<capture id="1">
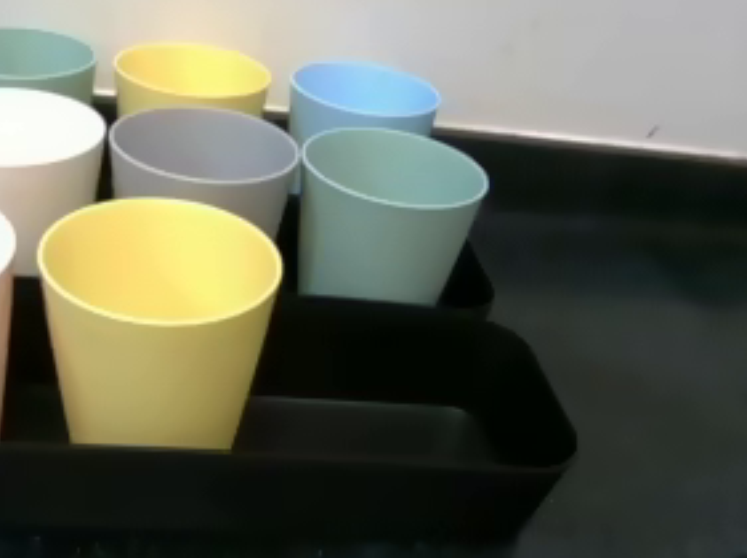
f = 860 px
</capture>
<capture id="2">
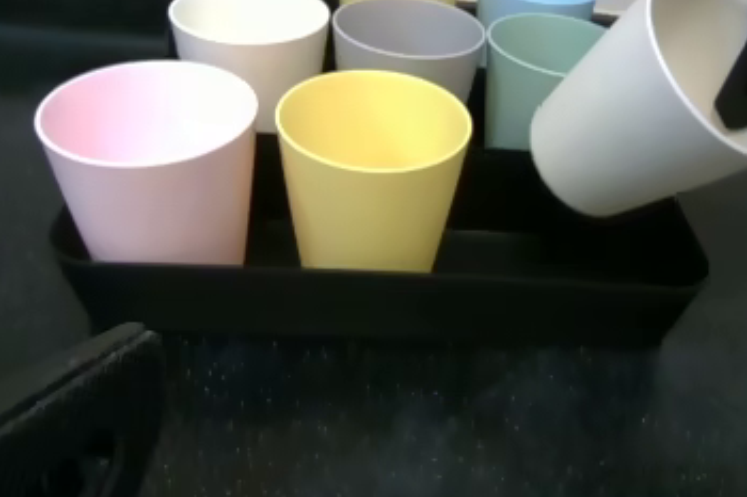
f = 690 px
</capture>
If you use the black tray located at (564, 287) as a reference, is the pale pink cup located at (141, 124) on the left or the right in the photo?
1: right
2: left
2
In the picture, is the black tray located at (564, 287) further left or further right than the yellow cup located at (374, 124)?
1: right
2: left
1
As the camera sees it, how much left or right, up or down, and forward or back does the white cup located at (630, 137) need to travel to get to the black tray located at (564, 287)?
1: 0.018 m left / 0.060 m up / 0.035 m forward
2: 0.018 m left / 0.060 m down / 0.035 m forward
2
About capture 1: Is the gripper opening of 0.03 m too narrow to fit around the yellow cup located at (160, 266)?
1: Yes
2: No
1
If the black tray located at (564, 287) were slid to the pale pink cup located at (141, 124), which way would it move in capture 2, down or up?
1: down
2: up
2
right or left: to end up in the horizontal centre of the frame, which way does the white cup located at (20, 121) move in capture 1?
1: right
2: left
1
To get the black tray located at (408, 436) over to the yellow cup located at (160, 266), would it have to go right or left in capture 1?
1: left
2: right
1
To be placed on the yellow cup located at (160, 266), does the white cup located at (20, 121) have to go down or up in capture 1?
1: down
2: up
1
